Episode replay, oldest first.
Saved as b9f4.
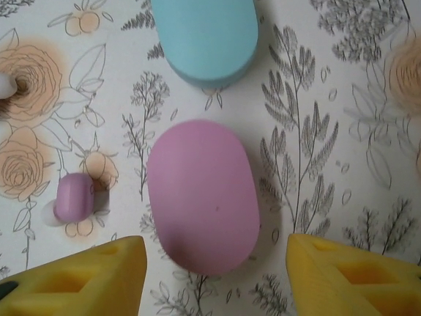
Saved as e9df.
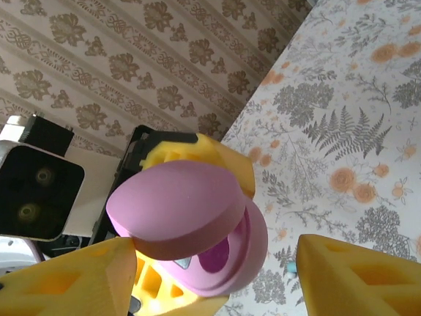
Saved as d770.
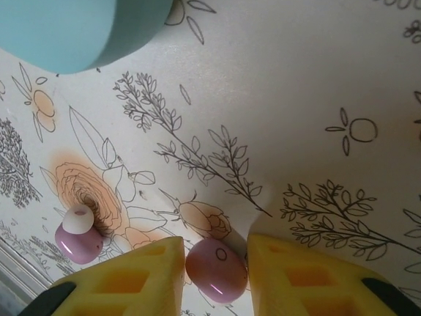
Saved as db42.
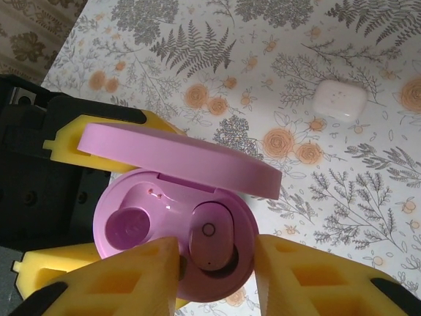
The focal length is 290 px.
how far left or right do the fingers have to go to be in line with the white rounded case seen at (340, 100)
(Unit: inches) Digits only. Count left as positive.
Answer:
-6.1
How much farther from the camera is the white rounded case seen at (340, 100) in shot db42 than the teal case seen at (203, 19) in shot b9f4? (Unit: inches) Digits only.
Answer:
9.0
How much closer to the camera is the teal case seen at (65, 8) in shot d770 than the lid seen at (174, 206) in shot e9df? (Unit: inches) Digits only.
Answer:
1.8
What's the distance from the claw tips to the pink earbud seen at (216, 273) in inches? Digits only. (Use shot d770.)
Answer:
0.3
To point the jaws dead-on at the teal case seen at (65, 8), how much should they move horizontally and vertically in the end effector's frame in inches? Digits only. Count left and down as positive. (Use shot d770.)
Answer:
(1.1, -2.8)
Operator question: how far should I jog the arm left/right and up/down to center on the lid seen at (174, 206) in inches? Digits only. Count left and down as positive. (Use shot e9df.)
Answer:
(0.5, -0.4)
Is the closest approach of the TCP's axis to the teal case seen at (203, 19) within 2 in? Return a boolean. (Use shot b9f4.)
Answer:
False
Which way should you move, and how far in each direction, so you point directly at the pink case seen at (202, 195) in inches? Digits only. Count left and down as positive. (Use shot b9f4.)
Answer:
(0.2, -0.3)
